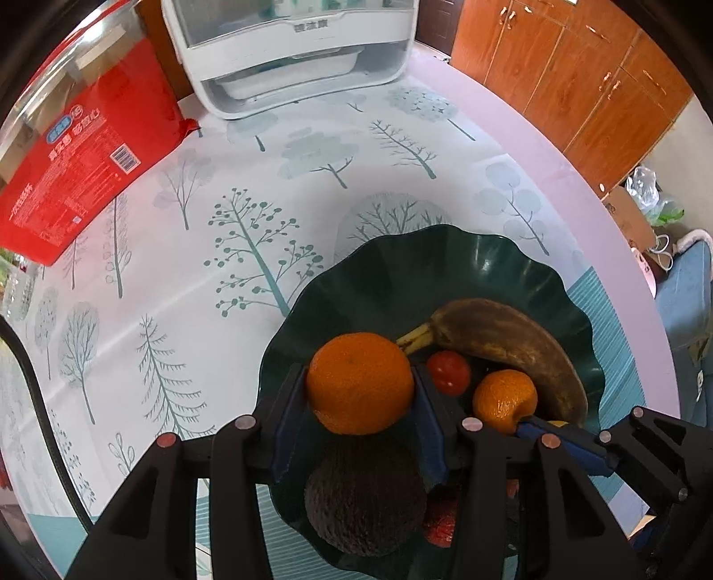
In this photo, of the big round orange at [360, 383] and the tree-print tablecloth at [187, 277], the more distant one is the tree-print tablecloth.
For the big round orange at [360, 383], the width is 4.3 cm.
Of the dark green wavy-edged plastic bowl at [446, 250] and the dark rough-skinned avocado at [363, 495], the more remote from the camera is the dark green wavy-edged plastic bowl.
